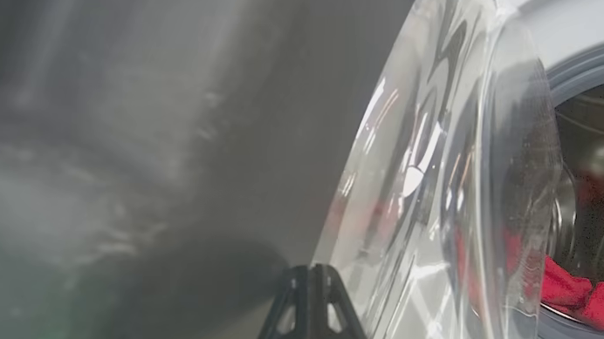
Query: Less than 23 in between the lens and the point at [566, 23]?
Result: yes
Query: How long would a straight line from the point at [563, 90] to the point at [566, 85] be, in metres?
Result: 0.005 m
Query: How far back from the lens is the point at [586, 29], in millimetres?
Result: 407 mm
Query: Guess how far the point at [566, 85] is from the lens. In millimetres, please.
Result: 422 mm
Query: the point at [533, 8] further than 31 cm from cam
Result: yes
